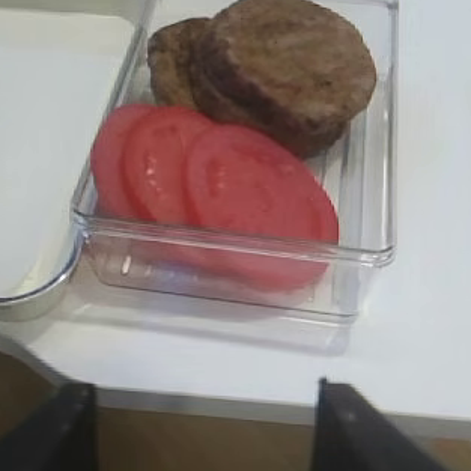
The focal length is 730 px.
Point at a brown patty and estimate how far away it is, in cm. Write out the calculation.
Pixel: (276, 51)
Edges: (222, 11), (359, 111)
Span in the image = √((359 - 222)² + (111 - 11)²) = 170 px
Actual span ≈ 8.6 cm
Depth = focal length × actual span / span in the image = 730 × 8.6 / 170 = 36.9 cm
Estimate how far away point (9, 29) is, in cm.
45.8
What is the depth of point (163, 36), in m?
0.39
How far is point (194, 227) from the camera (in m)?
0.30
